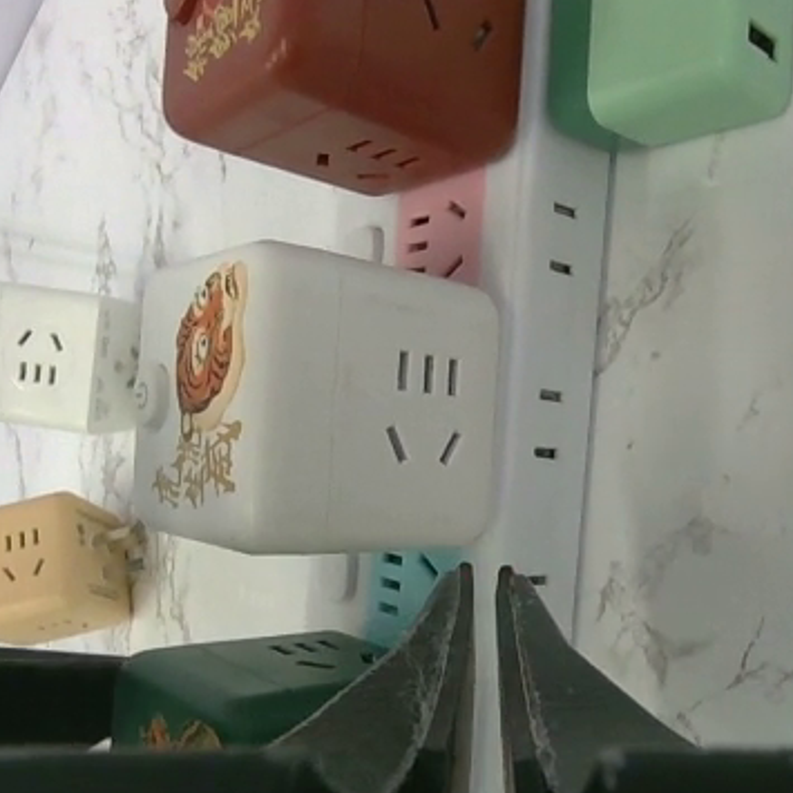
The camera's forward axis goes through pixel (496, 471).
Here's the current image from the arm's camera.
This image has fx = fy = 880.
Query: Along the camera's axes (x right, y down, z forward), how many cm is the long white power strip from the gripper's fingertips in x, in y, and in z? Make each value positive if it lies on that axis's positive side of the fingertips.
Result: (1.9, -5.7, 5.0)
